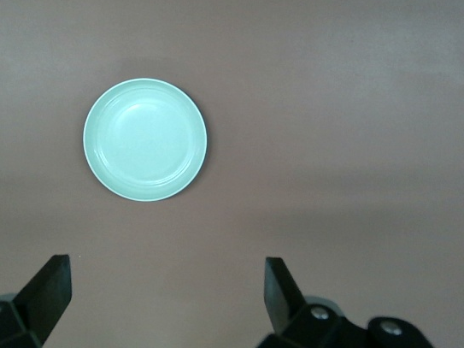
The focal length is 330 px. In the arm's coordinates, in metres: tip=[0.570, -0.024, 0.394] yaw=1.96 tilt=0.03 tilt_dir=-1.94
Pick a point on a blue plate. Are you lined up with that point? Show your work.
Blue plate: at (145, 138)
Where the gripper would land: (189, 158)
Gap right in the picture ~ -0.072 m
Gap up in the picture ~ 0.034 m
Picture right, in the arm's axes = (cos(yaw), sin(yaw)) = (cos(1.96), sin(1.96)) = (-0.379, 0.925)
Picture up, in the arm's axes = (-sin(yaw), cos(yaw)) = (-0.925, -0.379)
Move = gap right * picture right + gap up * picture up = -0.072 * (-0.379, 0.925) + 0.034 * (-0.925, -0.379) = (-0.004, -0.079) m
Target = tip + move = (0.570, -0.024) + (-0.004, -0.079) = (0.566, -0.103) m
Distance to move = sqrt((-0.004)**2 + (-0.079)**2) = 0.079 m
Lined up (within 0.02 m)? 0.079 >= 0.02, so no
